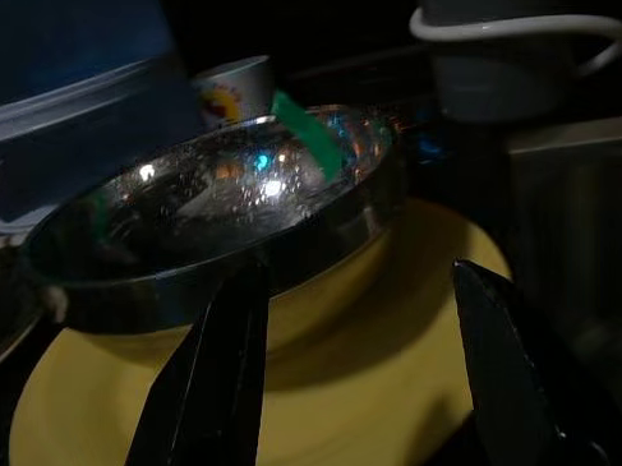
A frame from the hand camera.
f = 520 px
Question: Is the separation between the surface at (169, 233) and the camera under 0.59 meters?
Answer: yes

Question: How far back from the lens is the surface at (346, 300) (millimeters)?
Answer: The camera is 198 millimeters from the surface at (346, 300).

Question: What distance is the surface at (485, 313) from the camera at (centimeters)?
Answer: Close to 9.3 centimeters.

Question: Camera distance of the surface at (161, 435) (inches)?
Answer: 2.7 inches, roughly.

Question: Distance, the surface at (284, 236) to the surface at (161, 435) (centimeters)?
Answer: Close to 9.6 centimeters.

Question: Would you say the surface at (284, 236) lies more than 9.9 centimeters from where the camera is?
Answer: yes

